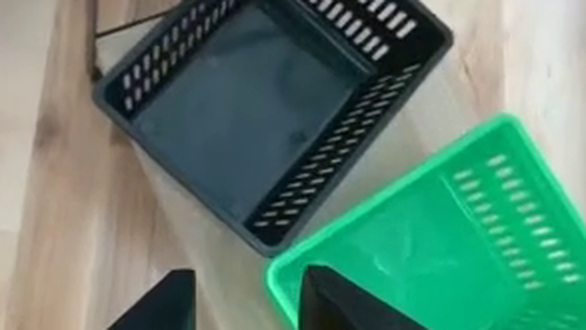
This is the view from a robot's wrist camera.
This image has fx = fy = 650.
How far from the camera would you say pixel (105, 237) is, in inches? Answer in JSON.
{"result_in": 14.6}
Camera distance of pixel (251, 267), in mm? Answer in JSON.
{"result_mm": 368}
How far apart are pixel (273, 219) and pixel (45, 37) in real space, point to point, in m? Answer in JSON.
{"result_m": 0.185}
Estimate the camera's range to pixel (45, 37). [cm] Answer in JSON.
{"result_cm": 38.6}
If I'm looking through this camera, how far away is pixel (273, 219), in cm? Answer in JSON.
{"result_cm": 33.9}
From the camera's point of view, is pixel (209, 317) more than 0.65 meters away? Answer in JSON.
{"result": false}
